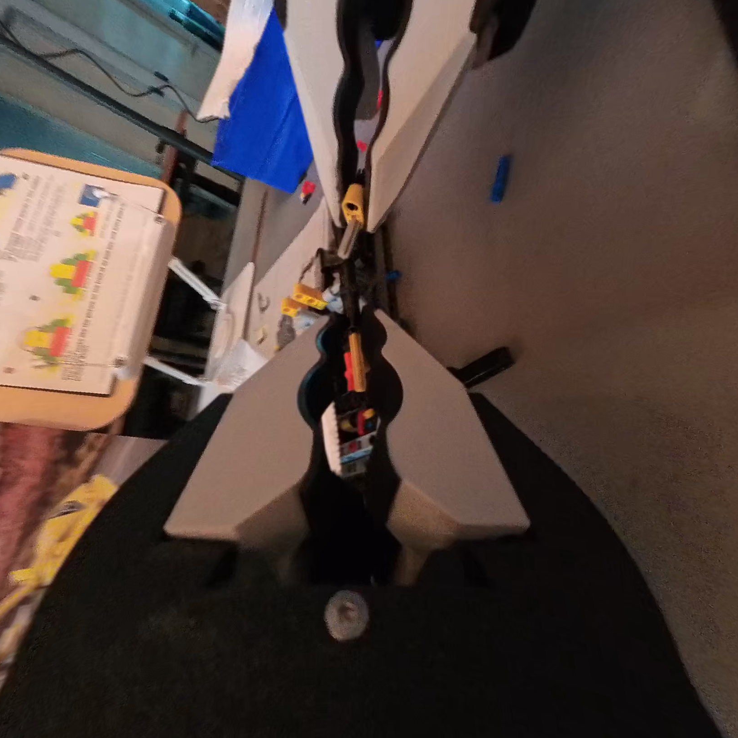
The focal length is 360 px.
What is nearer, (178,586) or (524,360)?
(178,586)

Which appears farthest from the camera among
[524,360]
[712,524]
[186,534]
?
[524,360]

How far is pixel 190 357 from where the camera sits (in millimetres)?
1565

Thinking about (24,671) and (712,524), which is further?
(712,524)

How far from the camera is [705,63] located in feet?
0.434

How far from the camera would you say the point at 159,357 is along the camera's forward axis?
1.521 m

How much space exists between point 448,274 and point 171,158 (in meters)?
2.183

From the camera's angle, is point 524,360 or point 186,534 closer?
point 186,534

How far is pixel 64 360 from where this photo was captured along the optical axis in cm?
39.1

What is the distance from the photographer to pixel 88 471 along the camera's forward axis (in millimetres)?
351

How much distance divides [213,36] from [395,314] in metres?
6.354

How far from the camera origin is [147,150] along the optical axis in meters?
3.866

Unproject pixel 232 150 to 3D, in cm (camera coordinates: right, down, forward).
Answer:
(-15.9, -25.3, 40.8)

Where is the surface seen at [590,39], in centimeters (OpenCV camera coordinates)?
(10.2, -15.4, 17.1)

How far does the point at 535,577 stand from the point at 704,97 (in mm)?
171

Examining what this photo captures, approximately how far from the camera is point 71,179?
444 millimetres

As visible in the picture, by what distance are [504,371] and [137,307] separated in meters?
0.414

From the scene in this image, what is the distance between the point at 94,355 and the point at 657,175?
49.5cm

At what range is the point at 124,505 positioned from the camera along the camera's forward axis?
2.61 inches

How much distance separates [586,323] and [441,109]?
0.307 feet

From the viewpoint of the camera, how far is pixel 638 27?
0.507 ft

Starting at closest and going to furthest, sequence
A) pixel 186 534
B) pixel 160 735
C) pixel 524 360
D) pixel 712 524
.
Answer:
pixel 160 735
pixel 186 534
pixel 712 524
pixel 524 360

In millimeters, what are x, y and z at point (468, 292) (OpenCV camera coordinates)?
(52, -41, 195)
